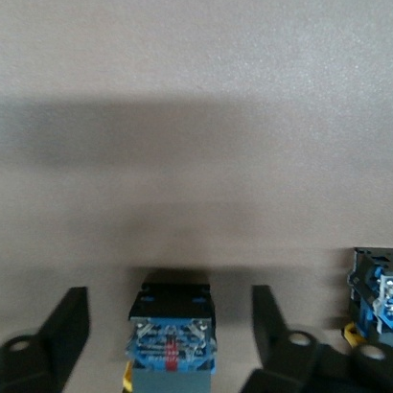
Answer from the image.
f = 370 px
### how far is the blue-grey button block near (173, 340) off the gripper line vertically in the hand cam
Reply in plain English.
Roughly 7 millimetres down.

### teleop check: sideways distance from claw to the blue-grey button block near (173, 340)? Reply in plain English.
Looks like 3 millimetres to the right.

